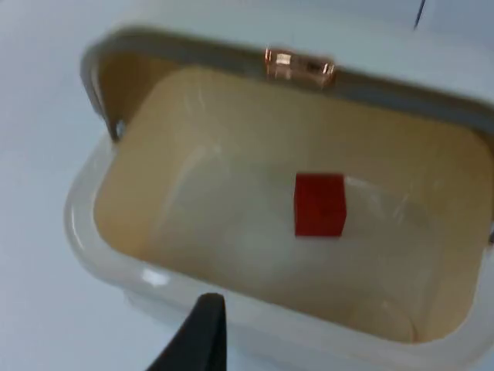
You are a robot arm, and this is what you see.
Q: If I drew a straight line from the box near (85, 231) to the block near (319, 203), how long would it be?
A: 222 mm.
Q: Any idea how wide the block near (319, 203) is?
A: 50 mm.
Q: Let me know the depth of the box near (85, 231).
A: 376 mm.
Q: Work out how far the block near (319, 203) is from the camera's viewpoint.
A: 469 mm.
